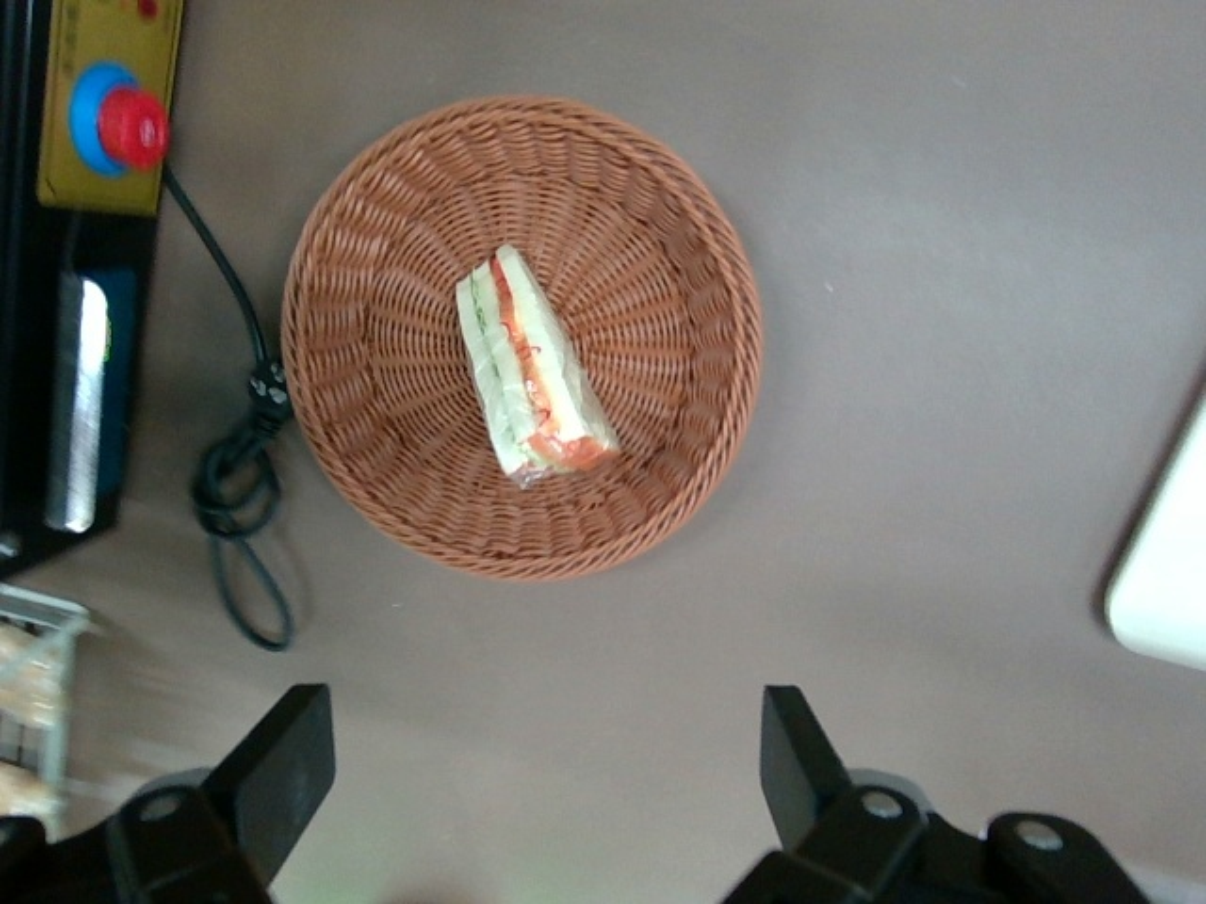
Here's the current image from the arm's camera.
Which horizontal direction does the sandwich take toward the tray at (1173, 565) in this image, right or left?
=> right
With the sandwich as the fixed target, is the tray at (1173, 565) moved down or up in the image?
=> up
Locate the basket at (377, 332) first; is the tray at (1173, 565) on its left or right side in the image?
=> right
